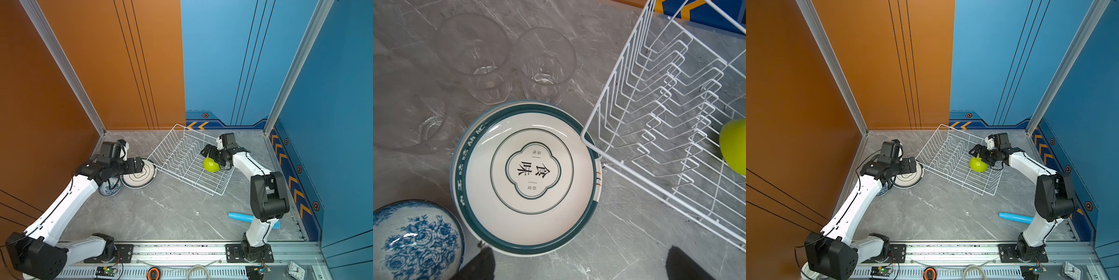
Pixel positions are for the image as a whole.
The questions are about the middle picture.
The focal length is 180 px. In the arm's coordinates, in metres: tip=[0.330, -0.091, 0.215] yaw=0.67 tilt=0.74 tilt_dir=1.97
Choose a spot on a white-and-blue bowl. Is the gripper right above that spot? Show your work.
White-and-blue bowl: at (397, 256)
Going straight down, the gripper lands at: (552, 224)
Gap right in the picture ≈ -0.191 m
Gap up in the picture ≈ -0.033 m
Picture right, in the arm's axes = (cos(yaw), sin(yaw)) = (cos(0.67), sin(0.67)) = (0.784, 0.621)
Picture up, in the arm's axes = (-sin(yaw), cos(yaw)) = (-0.621, 0.784)
Move = gap right * picture right + gap up * picture up = -0.191 * (0.784, 0.621) + (-0.033) * (-0.621, 0.784) = (-0.129, -0.144) m
New position = tip + move = (0.330, -0.091) + (-0.129, -0.144) = (0.201, -0.235) m
Length of the move = sqrt((-0.129)^2 + (-0.144)^2) = 0.193 m
Lined up (within 0.02 m)? 0.193 >= 0.02, so no
